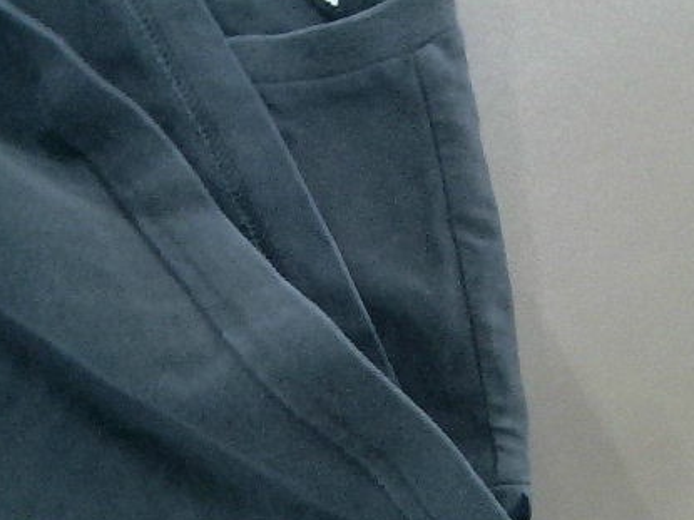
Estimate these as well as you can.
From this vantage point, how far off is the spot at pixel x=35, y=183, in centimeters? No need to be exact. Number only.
21
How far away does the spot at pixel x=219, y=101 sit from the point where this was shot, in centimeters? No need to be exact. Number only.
23
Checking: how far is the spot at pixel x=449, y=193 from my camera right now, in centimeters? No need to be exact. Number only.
22
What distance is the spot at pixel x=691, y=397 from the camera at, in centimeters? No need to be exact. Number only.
22
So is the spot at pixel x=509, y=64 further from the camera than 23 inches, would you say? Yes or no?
no
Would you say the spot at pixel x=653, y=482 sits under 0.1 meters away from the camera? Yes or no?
no
